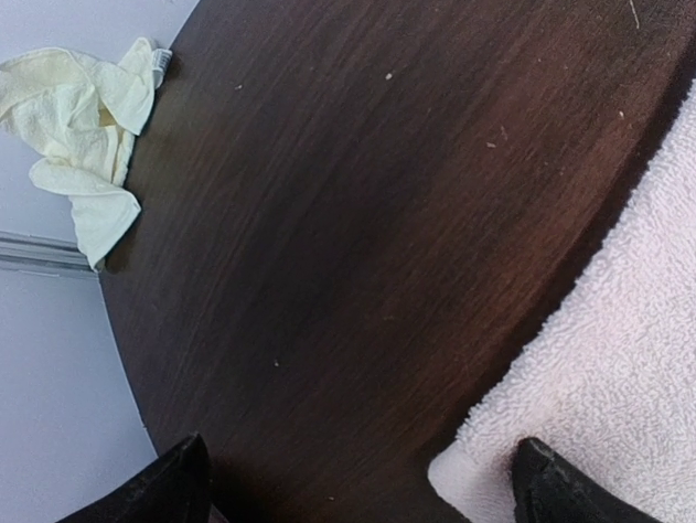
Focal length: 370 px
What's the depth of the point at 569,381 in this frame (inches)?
around 3.3 in
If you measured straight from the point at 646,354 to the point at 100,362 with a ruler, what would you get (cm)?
around 41.3 cm
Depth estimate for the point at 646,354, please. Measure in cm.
around 7.2 cm
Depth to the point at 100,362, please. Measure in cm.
around 31.1 cm
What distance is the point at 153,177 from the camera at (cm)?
around 26.2 cm
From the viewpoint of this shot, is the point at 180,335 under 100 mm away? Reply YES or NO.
NO
